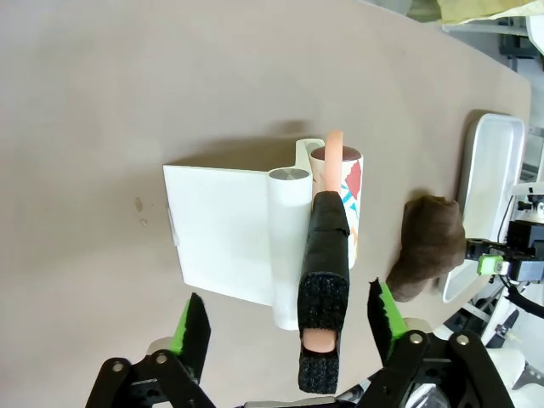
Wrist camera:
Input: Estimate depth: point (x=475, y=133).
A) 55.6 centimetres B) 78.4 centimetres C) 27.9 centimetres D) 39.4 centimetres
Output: D
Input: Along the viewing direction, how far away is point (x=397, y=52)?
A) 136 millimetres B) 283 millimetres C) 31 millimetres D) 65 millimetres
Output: B
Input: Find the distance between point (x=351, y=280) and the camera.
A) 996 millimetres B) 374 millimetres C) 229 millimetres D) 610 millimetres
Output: B
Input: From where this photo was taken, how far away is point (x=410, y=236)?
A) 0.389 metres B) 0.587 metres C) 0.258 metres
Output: A
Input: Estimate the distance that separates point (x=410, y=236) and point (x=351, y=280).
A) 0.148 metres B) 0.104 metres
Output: B
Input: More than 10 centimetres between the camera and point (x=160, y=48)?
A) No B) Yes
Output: B
